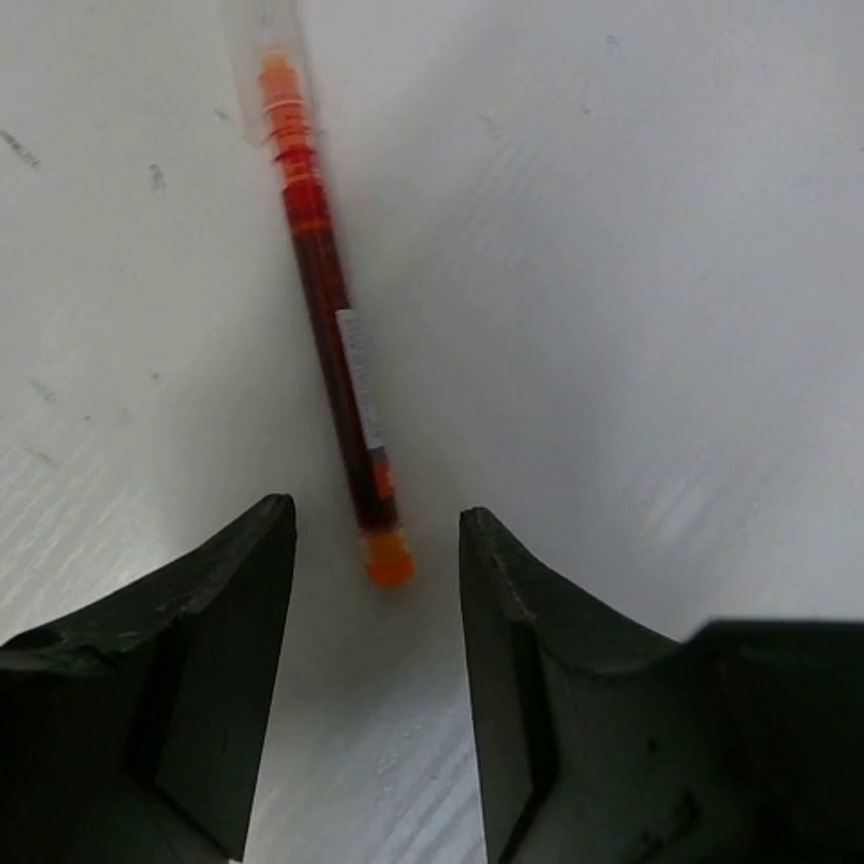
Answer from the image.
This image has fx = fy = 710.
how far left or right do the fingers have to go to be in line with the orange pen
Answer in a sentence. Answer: The horizontal offset in the image from the tool tip to the orange pen is 0.024 m to the left.
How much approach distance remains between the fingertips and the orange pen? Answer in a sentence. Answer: The approach depth from the fingertips to the orange pen is about 0.083 m.
